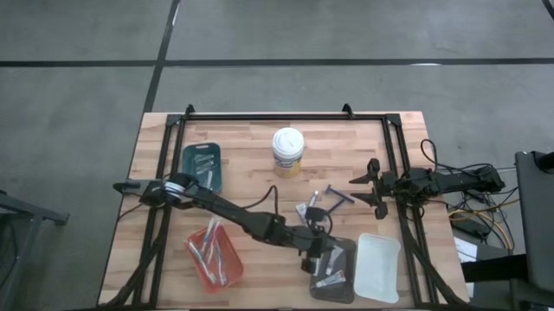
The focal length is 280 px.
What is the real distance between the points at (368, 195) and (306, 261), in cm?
27.5
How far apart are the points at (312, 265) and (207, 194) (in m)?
0.35
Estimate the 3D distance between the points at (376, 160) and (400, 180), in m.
0.10
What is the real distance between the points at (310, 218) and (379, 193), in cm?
23.2
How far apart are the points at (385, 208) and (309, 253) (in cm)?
26.1
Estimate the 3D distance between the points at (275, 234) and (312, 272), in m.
0.16
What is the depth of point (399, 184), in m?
0.85
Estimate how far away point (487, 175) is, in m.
0.86
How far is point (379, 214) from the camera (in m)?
0.82
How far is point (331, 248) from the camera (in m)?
0.82
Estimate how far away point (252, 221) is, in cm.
72.7
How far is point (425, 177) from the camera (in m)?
0.78
